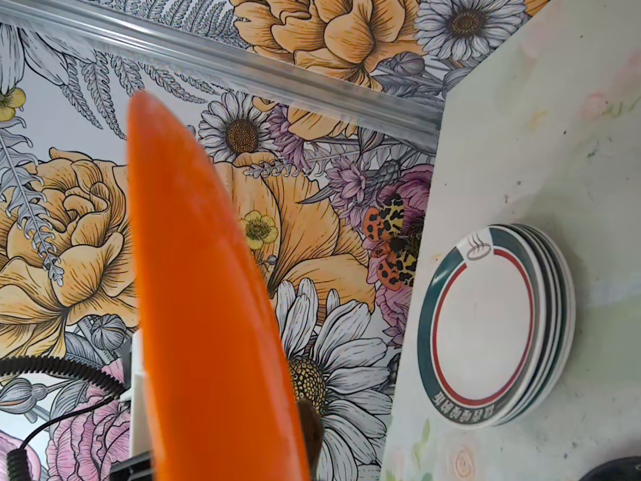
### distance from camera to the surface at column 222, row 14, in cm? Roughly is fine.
That's 56 cm.

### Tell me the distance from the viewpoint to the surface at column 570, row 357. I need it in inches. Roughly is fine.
Somewhere near 12 in.

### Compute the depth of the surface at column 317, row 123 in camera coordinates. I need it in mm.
It's roughly 670 mm from the lens.

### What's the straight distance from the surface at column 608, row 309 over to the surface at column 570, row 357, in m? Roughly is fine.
Close to 0.04 m.

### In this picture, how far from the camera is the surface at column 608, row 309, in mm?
296 mm from the camera.

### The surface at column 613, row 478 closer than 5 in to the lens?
no

